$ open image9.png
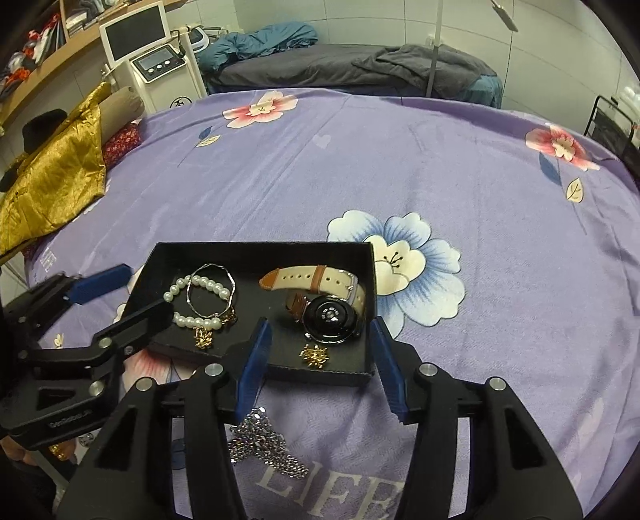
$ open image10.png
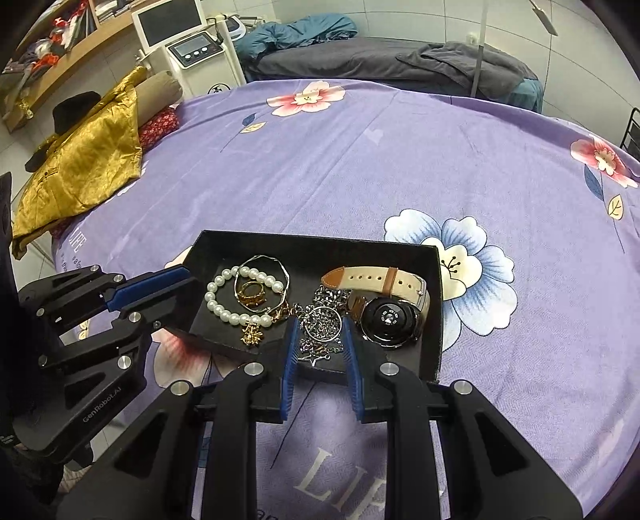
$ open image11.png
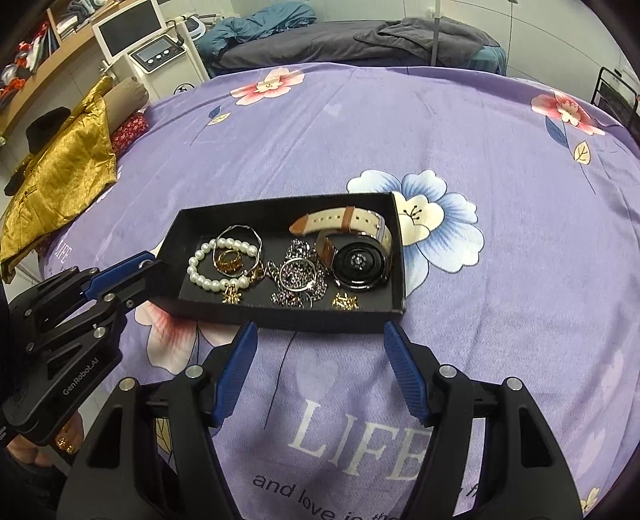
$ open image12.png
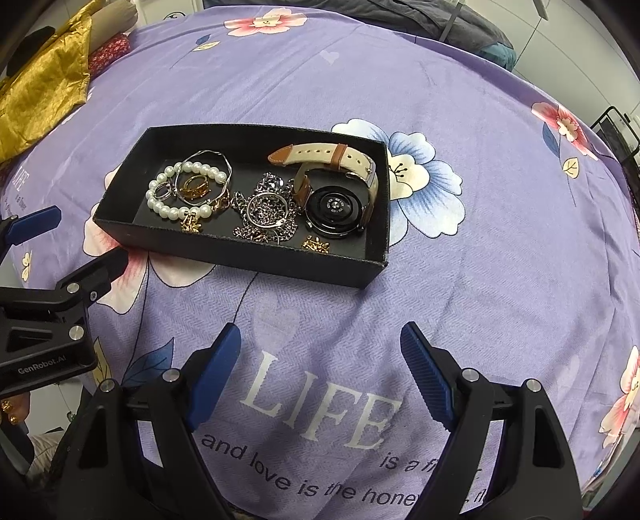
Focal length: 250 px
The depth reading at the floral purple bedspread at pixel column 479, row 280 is 16 cm.
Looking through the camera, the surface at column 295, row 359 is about 14 cm away.
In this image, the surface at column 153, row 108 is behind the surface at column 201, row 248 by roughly 8 cm.
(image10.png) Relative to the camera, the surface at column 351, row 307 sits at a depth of 16 cm.
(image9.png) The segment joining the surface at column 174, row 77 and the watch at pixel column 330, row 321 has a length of 126 cm.
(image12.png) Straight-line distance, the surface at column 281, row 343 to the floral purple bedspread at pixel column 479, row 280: 15 cm.
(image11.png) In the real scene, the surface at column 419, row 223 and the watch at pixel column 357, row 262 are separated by 7 cm, point to point.
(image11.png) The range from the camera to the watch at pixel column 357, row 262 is 19 cm.
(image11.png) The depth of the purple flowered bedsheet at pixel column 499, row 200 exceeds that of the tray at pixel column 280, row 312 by 4 cm.
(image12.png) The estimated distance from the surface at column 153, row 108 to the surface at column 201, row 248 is 25 cm.
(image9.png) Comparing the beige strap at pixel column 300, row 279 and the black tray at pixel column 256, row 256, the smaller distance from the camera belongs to the beige strap.
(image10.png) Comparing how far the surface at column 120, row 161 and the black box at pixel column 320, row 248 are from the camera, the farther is the surface at column 120, row 161.
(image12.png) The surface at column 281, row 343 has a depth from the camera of 15 cm.
